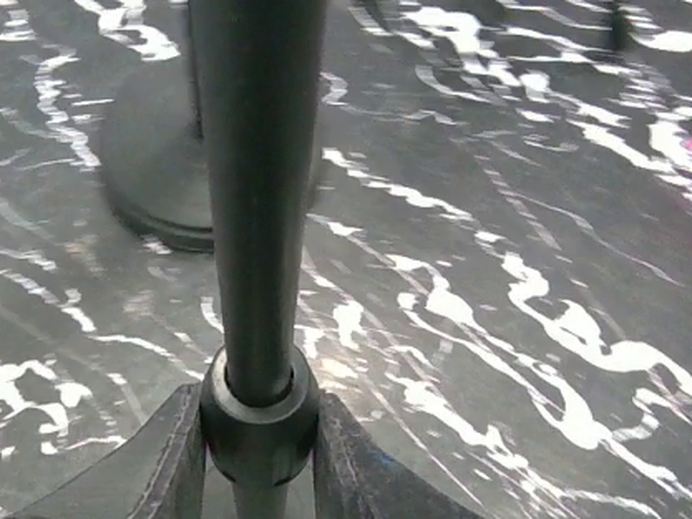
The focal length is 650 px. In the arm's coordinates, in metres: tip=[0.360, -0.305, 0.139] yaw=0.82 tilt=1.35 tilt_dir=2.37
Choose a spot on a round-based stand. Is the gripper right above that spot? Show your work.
Round-based stand: pixel (153, 155)
Spot straight below the gripper: (260, 404)
Error right in the image ≈ -0.047 m
Error up in the image ≈ 0.161 m
Image right, in the arm's axes = (cos(yaw), sin(yaw)) = (cos(0.82), sin(0.82)) = (0.682, 0.731)
Image up, in the arm's axes = (-sin(yaw), cos(yaw)) = (-0.731, 0.682)
Move = error right × image right + error up × image up = -0.047 × (0.682, 0.731) + 0.161 × (-0.731, 0.682) = (-0.150, 0.075) m
Target = tip + move = (0.360, -0.305) + (-0.150, 0.075) = (0.210, -0.230) m
Distance to move = √((-0.150)² + 0.075²) = 0.168 m
Lined up (within 0.02 m)? 0.168 ≥ 0.02, so no
